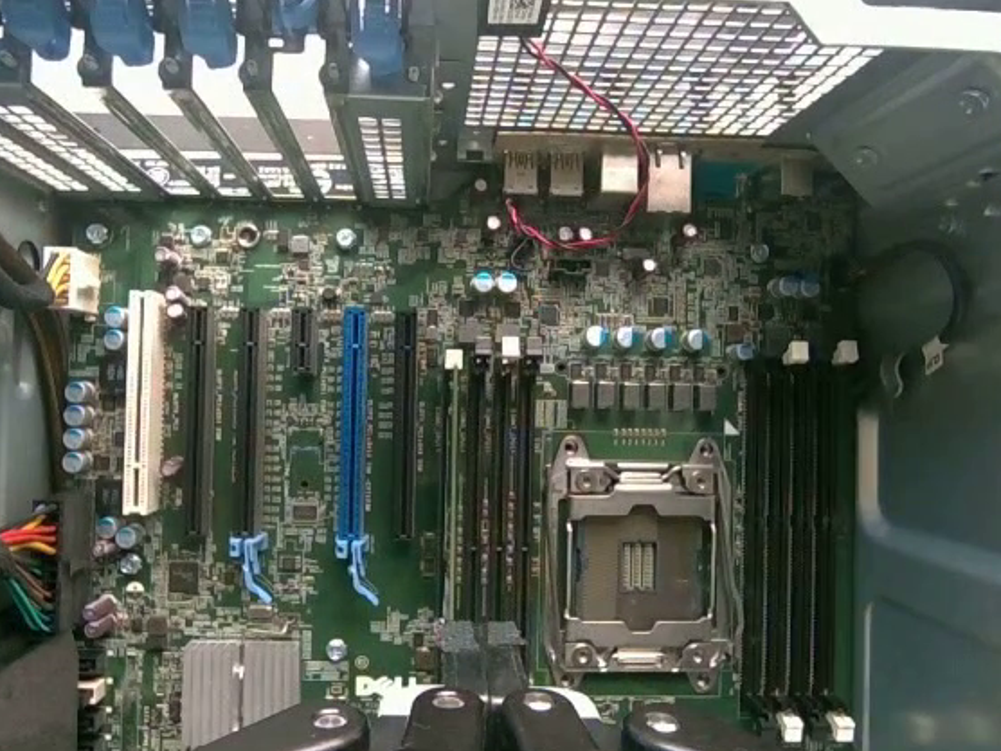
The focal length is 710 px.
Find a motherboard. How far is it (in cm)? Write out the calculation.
Location: (366, 429)
Edges: (75, 481), (847, 461)
Span in the image = sqrt((847 - 75)^2 + (481 - 461)^2) = 772 px
Real span ≈ 31.9 cm
Depth = focal length * real span / span in the image = 710 * 31.9 / 772 = 29.3 cm
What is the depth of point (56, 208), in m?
0.28
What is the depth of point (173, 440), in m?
0.29
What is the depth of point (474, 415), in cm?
28.9
